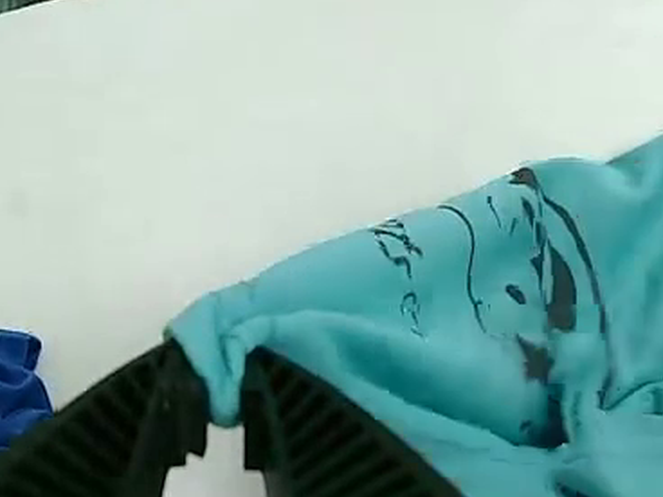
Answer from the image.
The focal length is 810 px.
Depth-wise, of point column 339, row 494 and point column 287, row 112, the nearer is point column 339, row 494.
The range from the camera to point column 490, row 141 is 0.439 meters.
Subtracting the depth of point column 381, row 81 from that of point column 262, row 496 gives -0.101 meters.
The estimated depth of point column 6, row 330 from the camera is 0.422 meters.
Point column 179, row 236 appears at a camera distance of 0.443 meters.
